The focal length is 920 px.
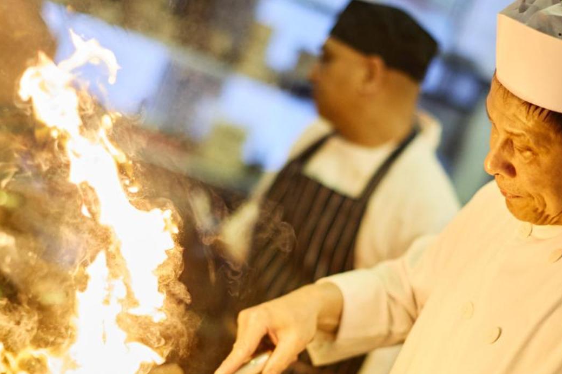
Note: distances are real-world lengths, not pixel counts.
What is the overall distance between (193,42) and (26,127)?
5.38 feet

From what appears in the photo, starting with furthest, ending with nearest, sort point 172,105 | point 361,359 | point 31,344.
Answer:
point 172,105, point 361,359, point 31,344

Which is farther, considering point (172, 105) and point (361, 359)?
point (172, 105)

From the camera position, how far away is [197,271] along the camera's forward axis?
10.9 ft

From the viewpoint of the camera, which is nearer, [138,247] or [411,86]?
[138,247]

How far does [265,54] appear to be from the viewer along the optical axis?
472cm

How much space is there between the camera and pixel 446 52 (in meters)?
5.25

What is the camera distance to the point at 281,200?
3307mm

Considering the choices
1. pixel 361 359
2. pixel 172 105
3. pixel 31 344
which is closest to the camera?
pixel 31 344

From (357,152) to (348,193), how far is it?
0.58ft

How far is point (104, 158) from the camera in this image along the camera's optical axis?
2.03m

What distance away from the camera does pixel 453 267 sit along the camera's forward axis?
2.08 metres

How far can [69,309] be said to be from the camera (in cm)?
206

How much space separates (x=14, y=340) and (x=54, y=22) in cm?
166

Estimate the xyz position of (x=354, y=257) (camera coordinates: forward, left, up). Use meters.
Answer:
(3.08, -0.24, -0.24)

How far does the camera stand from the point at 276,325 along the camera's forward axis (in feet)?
6.50

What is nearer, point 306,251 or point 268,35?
point 306,251

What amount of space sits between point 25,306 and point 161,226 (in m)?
0.47

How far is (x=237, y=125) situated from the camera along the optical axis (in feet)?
15.5

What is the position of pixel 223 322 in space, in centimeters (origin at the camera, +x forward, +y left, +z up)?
(325, 20, -48)

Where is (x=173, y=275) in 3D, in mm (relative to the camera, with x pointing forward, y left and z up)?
(2030, 238, -196)

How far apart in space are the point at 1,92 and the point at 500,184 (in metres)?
1.81

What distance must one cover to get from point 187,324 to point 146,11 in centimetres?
247
